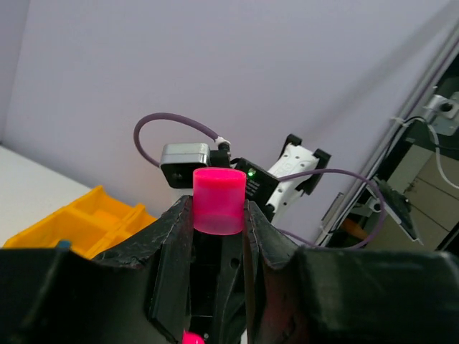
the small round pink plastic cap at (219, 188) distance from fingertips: 19 millimeters.
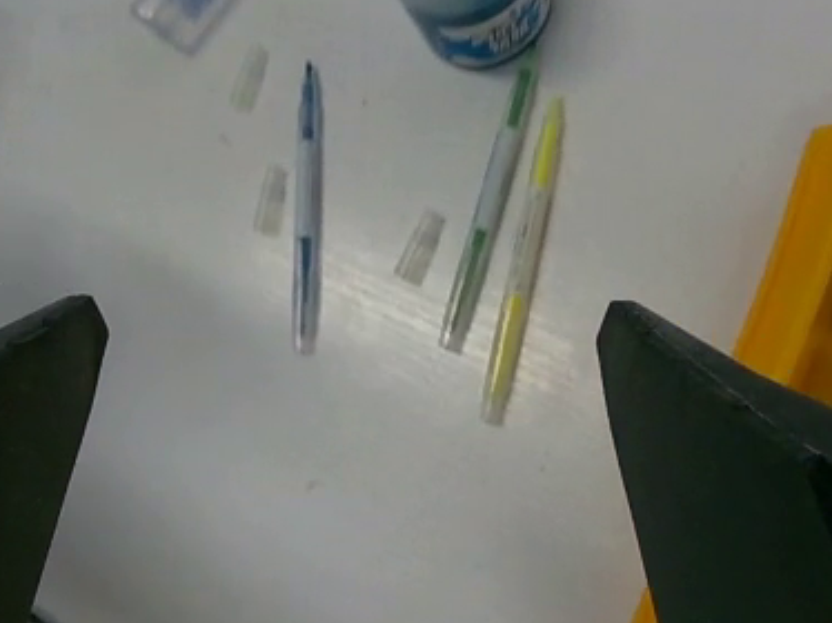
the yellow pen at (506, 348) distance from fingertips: 226 millimeters.
